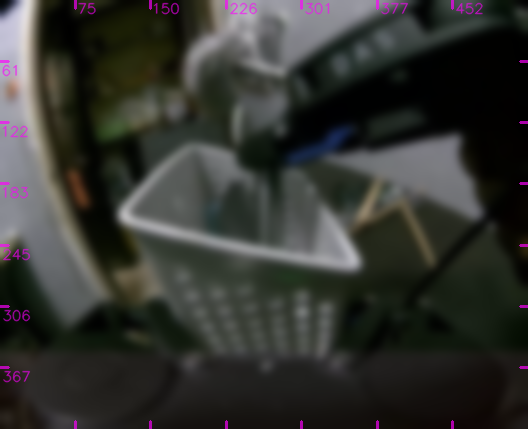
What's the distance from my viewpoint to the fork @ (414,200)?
around 0.406 meters
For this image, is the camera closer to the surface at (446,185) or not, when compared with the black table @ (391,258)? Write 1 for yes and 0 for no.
0
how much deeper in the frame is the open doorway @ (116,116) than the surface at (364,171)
around 0.988 meters
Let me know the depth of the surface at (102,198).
around 1.360 meters
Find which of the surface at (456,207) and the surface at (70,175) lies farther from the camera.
the surface at (70,175)
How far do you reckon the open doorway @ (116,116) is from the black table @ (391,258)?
around 2.095 meters
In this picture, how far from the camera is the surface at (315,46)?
around 0.528 meters
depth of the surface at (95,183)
around 1.298 meters
